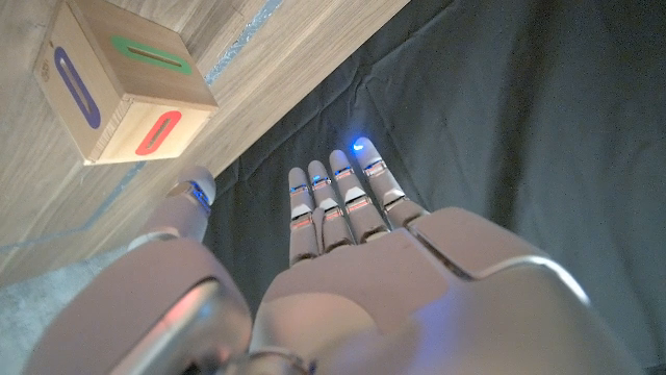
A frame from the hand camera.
How far is point (558, 166) from me, looking through this camera? Give it in cm. ~45.4 cm
Find the depth of point (496, 39). Give it in cm. ~45.3 cm
What's the z-distance of point (238, 129) from the camera? Give it in cm. ~50.8 cm
In terms of distance from the camera, does point (546, 202) exceed point (185, 145)? Yes
ok so point (427, 132) and point (110, 26), which one is further away from the camera in this shot Point (427, 132)
